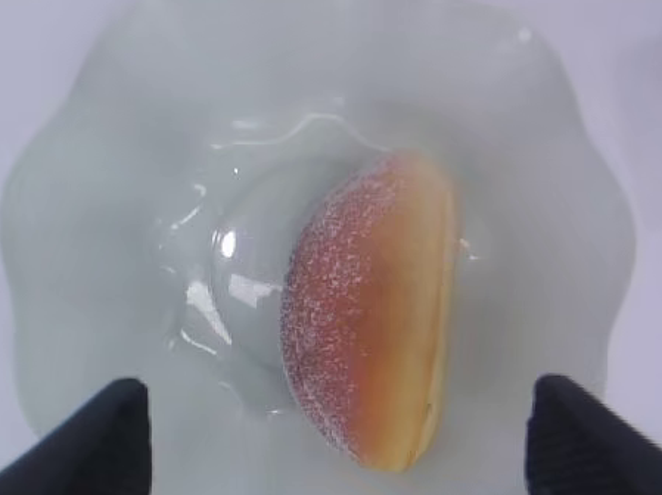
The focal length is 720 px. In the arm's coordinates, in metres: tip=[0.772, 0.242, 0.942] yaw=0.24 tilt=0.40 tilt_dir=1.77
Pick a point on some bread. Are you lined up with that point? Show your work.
Bread: at (369, 283)
Spot straight below the gripper: (327, 345)
Offset right in the image ≈ 0.013 m
Offset up in the image ≈ 0.020 m
Image right, in the arm's axes = (cos(yaw), sin(yaw)) = (cos(0.24), sin(0.24)) = (0.971, 0.238)
Image up, in the arm's axes = (-sin(yaw), cos(yaw)) = (-0.238, 0.971)
Move = offset right * image right + offset up * image up = 0.013 * (0.971, 0.238) + 0.020 * (-0.238, 0.971) = (0.008, 0.023) m
New position = tip + move = (0.772, 0.242) + (0.008, 0.023) = (0.780, 0.265) m
Distance to move = sqrt(0.008^2 + 0.023^2) = 0.024 m
Lined up (within 0.02 m)? 0.024 >= 0.02, so no
